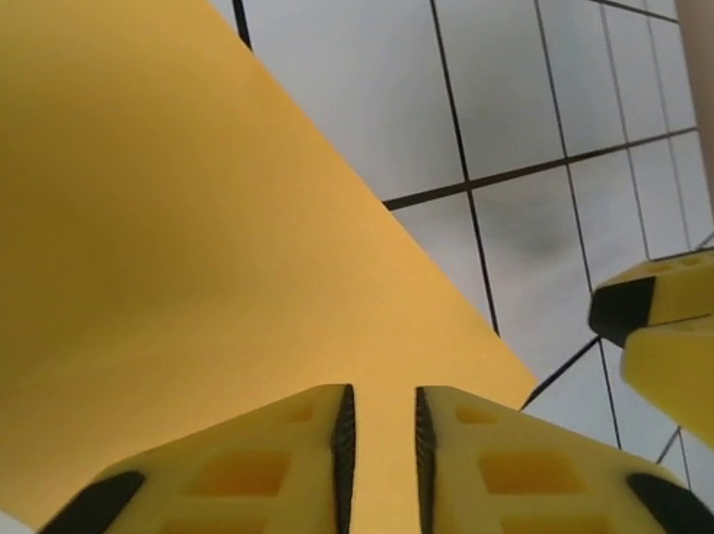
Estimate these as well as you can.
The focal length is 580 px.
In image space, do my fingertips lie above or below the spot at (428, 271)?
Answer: Below
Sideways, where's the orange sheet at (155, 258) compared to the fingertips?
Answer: Left by 5.6 cm
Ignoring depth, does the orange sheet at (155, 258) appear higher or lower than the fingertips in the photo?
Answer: Higher
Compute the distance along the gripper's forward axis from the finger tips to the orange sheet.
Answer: 5.1 cm
